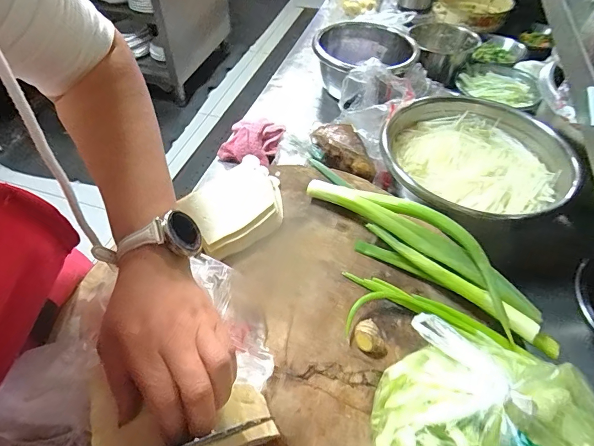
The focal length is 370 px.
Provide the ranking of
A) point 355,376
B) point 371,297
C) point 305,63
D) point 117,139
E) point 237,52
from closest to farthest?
point 117,139 < point 355,376 < point 371,297 < point 305,63 < point 237,52

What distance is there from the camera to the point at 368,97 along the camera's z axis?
0.612 metres

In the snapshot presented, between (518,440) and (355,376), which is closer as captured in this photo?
(518,440)

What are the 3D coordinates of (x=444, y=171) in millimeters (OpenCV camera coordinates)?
(218, -77, 552)

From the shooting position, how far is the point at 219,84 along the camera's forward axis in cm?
221.8

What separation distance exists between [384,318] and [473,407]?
0.124 metres

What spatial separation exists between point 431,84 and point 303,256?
541 millimetres

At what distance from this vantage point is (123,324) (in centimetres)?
24.3

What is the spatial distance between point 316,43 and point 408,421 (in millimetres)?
664

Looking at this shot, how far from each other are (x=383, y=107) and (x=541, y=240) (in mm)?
373

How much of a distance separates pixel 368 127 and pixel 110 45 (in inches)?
16.58

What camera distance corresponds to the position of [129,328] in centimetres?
24.0

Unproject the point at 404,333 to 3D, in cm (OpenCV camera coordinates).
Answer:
(10.2, 10.6, 36.3)

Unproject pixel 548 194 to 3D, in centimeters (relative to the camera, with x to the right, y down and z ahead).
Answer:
(35.8, -4.2, 53.8)

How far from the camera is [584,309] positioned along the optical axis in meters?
0.487

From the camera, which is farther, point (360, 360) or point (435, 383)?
point (360, 360)

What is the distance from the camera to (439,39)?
0.856 metres

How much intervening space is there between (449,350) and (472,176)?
33.1 centimetres

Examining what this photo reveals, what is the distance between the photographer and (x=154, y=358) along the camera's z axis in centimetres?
22.9

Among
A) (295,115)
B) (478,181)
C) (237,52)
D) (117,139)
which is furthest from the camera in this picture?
(237,52)

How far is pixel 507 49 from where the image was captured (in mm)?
901

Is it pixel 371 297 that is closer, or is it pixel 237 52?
pixel 371 297

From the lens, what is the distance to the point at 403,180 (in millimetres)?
503
